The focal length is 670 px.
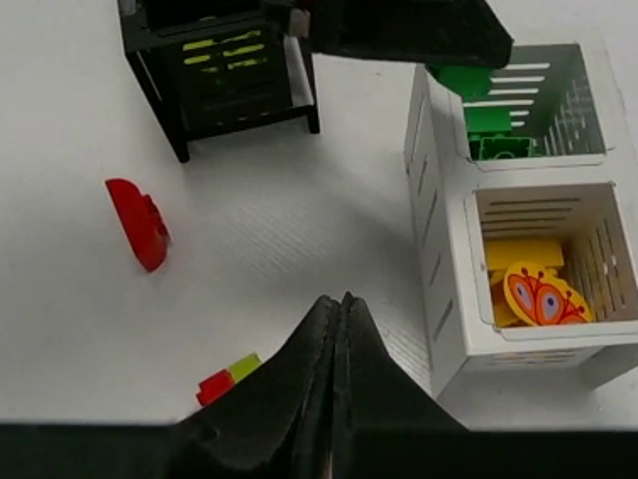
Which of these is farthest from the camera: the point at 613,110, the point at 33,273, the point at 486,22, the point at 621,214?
the point at 33,273

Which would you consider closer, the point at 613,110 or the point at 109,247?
the point at 613,110

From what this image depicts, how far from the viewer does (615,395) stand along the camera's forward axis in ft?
1.375

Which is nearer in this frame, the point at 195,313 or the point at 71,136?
the point at 195,313

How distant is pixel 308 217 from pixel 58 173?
0.191 m

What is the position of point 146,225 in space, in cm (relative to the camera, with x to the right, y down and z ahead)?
(-11.4, -0.9, 45.2)

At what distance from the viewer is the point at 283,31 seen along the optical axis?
0.243m

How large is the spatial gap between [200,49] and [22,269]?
20.4cm

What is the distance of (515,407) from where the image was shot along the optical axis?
1.377ft

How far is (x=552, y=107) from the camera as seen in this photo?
0.419 meters

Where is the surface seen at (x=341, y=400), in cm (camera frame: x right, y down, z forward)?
(0.3, 2.1, 8.9)

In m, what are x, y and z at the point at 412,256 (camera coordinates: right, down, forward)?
(0.066, 0.012, 0.465)

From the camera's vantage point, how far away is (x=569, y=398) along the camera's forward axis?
1.377 ft

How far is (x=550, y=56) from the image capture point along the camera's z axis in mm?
380

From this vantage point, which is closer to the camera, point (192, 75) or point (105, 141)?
point (192, 75)

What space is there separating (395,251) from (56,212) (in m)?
0.247

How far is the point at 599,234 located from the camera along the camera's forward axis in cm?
35.7

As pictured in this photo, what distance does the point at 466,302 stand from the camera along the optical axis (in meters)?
0.315

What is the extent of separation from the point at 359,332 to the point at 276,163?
39.1 centimetres

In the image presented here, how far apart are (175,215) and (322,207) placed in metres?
0.106

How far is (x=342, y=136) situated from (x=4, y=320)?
271 millimetres

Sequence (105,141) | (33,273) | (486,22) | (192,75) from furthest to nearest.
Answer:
1. (105,141)
2. (33,273)
3. (192,75)
4. (486,22)

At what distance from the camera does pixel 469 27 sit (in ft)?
0.854
